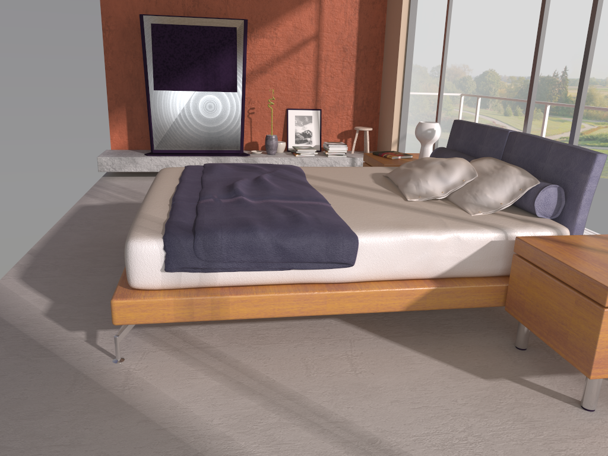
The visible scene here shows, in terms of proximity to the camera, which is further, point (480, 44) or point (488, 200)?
point (480, 44)

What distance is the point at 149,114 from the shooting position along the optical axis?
20.3ft

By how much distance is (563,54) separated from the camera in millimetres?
20116

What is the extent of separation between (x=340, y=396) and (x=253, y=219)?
0.91m

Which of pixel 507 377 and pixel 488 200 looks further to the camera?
pixel 488 200

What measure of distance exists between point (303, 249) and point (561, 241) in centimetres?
121

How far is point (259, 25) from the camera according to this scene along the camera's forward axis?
257 inches

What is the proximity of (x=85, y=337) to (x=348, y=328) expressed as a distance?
1.32 m

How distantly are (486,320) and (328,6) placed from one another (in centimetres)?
499

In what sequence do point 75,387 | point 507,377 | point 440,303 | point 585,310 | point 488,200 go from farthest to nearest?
point 488,200 > point 440,303 > point 507,377 > point 75,387 > point 585,310

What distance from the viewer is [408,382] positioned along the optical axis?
7.58ft

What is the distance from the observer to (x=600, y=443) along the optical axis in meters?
1.96

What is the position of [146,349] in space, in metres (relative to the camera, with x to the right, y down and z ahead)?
(-0.75, 0.58, 2.51)

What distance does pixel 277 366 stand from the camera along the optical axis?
7.89 ft

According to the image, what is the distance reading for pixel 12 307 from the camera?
114 inches

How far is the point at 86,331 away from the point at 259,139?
461 cm

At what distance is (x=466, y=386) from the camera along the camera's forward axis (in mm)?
2294

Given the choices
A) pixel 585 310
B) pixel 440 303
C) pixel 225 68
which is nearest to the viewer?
pixel 585 310

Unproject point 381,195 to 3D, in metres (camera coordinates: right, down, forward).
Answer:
(0.48, -0.21, 3.28)

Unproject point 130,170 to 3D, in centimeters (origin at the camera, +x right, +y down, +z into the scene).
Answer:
(-204, -67, 620)

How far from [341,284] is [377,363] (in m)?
0.40

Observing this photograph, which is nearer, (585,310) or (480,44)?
(585,310)

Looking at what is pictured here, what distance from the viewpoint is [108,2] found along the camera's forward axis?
6172 mm
